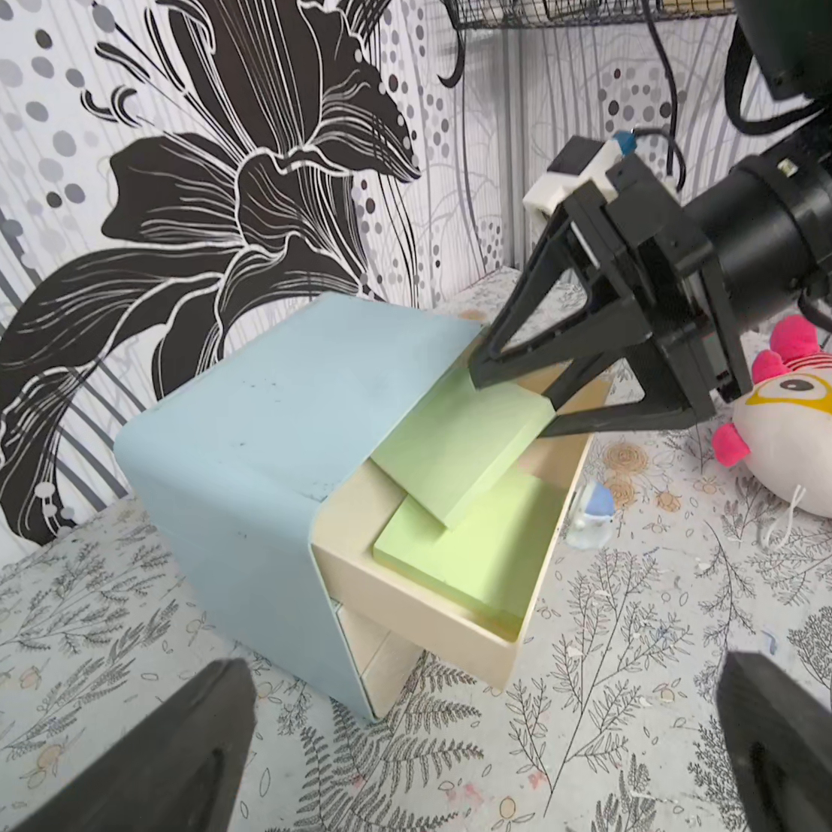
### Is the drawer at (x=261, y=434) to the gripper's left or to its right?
left

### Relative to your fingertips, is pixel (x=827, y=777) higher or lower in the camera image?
Lower

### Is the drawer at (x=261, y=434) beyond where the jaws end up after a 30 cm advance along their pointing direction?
No

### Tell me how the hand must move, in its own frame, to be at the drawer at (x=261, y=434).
Left 10.3 cm, down 3.9 cm and forward 14.4 cm

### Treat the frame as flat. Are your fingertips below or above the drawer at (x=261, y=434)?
Below

